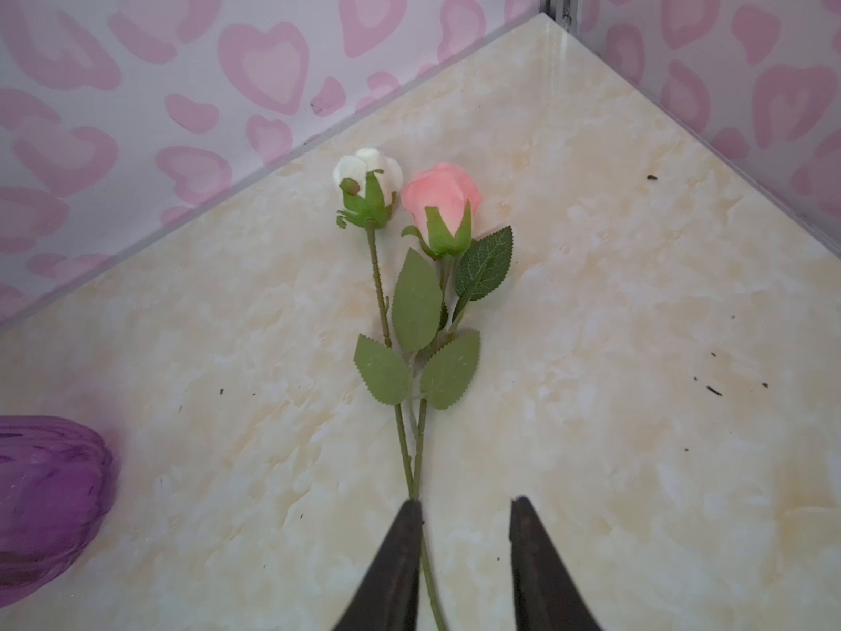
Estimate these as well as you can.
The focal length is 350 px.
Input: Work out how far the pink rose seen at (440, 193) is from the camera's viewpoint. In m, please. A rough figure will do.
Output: 0.24 metres.
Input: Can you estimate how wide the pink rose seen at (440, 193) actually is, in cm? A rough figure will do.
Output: 5 centimetres.
